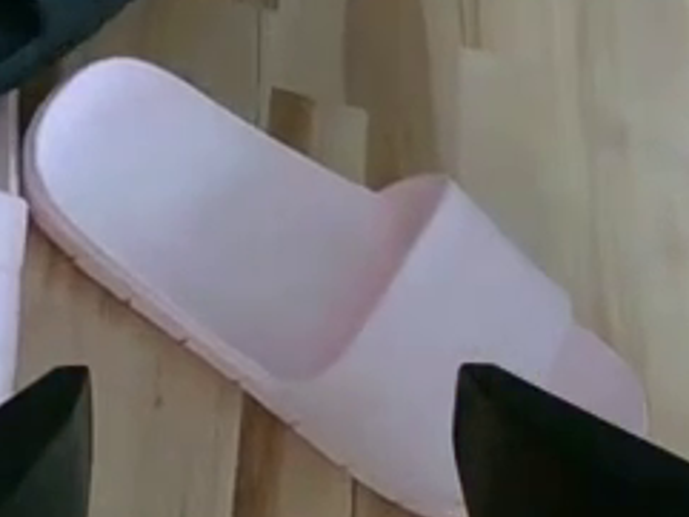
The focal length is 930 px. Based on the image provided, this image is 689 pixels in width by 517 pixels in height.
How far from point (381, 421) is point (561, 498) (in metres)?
0.223

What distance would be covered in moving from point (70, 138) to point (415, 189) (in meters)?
0.123

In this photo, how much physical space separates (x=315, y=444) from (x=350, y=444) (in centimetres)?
2.3

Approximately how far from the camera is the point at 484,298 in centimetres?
32.6

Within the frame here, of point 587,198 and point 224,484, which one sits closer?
point 224,484

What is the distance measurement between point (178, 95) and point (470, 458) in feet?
0.840

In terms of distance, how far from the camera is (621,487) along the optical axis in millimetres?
77

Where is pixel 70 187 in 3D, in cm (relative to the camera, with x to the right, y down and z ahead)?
(-9.4, -2.4, 30.7)

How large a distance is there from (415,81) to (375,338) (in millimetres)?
164

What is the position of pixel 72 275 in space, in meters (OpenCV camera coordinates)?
(-0.099, 0.006, 0.327)

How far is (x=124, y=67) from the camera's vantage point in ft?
1.069

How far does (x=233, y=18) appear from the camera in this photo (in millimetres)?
398

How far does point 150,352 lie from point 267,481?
6.2 cm

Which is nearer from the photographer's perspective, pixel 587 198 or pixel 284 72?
pixel 284 72

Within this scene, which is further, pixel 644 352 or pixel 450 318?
pixel 644 352

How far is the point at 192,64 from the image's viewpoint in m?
0.381

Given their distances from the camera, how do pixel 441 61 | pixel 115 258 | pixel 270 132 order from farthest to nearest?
pixel 441 61, pixel 270 132, pixel 115 258

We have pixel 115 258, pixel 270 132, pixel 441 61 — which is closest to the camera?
pixel 115 258

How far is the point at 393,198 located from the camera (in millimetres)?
343

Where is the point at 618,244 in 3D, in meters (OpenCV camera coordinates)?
(0.119, -0.007, 0.436)

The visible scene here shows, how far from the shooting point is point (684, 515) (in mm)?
73

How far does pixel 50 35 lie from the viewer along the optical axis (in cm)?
29.6

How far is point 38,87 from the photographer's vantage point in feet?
1.146
